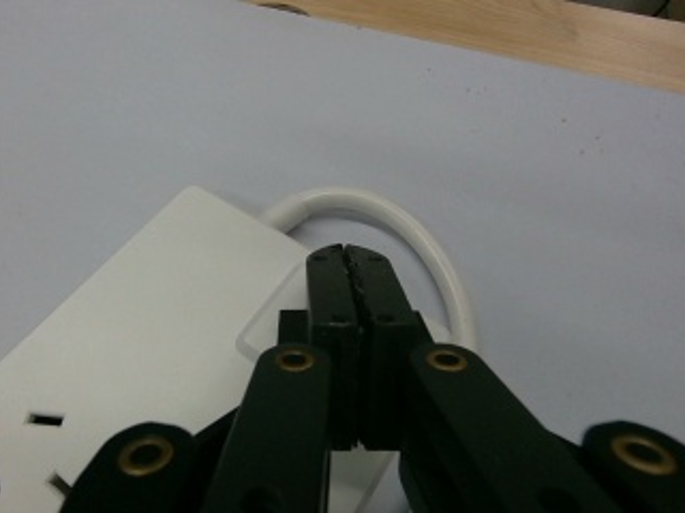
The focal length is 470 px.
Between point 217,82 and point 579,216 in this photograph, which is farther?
point 217,82

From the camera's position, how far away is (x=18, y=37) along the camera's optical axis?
20.3 cm

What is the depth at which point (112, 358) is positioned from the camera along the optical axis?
4.09 inches

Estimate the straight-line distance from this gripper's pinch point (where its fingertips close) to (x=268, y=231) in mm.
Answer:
27

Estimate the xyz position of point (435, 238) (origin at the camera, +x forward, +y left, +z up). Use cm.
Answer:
(15.9, -3.1, 0.6)

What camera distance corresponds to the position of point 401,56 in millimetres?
211

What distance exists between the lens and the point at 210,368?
10.5 centimetres

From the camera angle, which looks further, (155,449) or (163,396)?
(163,396)

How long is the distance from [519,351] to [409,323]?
76 millimetres

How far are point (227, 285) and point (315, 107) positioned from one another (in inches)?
4.01

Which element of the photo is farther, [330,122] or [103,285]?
[330,122]

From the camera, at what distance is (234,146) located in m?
0.175

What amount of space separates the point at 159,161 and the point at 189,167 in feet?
0.040

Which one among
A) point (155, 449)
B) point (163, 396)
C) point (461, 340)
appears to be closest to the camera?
point (155, 449)

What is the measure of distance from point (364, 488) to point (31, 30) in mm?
246

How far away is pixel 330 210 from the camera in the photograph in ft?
0.531

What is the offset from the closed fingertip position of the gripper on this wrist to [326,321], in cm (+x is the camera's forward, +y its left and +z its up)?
(-3.5, 0.2, -0.4)

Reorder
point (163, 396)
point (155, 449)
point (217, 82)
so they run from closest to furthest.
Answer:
point (155, 449), point (163, 396), point (217, 82)

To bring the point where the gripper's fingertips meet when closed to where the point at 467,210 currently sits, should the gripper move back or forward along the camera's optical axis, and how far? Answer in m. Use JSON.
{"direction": "forward", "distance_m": 0.054}

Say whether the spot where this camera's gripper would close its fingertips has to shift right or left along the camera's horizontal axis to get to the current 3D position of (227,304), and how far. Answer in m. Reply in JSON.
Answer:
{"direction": "left", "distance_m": 0.028}

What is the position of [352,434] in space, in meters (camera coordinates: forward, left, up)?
(0.079, -0.001, -0.030)

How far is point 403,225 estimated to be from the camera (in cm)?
15.3

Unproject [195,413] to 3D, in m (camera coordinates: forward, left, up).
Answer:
(0.099, 0.032, -0.034)

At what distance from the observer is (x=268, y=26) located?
8.59 inches

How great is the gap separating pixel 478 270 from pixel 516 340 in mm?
25

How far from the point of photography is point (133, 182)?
6.40 inches

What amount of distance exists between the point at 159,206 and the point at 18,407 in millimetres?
80
